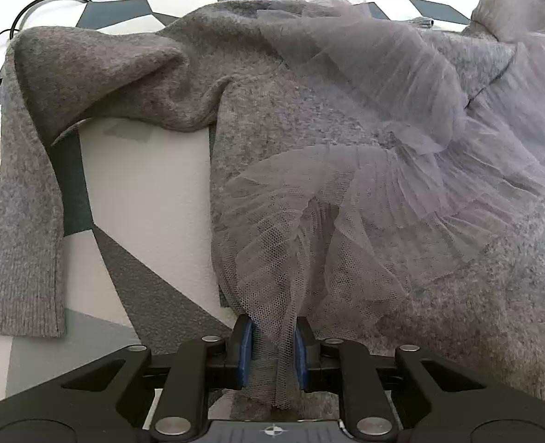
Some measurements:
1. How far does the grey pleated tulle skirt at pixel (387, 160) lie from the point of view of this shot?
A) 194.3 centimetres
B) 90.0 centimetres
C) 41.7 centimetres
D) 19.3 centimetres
D
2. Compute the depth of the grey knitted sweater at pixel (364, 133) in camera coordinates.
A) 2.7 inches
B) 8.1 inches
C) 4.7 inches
B
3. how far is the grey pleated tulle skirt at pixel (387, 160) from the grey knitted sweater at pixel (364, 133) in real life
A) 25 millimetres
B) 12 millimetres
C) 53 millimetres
A
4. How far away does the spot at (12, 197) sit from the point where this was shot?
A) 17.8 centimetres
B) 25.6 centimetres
A
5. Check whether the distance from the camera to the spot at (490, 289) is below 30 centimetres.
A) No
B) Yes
B
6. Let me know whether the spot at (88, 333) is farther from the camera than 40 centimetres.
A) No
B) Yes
A
